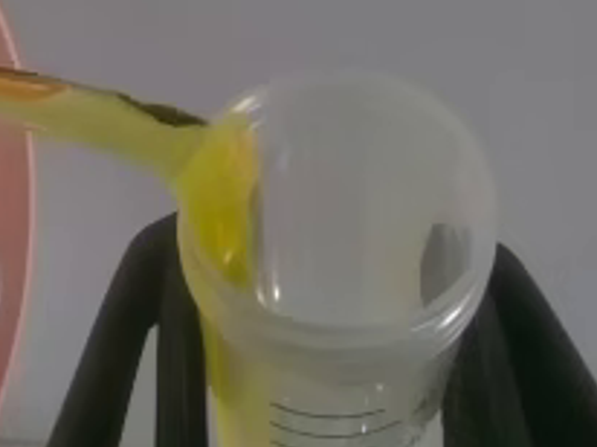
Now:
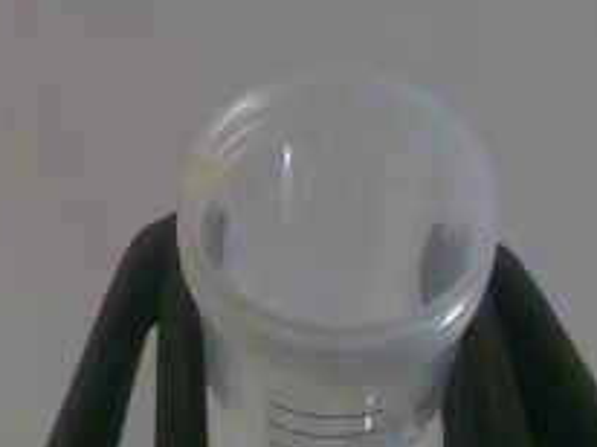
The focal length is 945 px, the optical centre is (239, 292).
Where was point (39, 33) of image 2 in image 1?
out of view
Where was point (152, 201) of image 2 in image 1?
hidden
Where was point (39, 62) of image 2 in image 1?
out of view
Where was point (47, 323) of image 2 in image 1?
hidden
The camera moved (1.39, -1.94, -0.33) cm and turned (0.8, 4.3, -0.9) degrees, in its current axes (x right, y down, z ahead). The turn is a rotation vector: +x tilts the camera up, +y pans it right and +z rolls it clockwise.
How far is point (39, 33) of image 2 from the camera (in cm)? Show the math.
Match in image 1: out of view, so can't triangulate
Estimated depth ≈ 30.0 cm
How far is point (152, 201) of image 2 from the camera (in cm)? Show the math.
Match in image 1: hidden, so can't triangulate
Estimated depth ≈ 33.4 cm
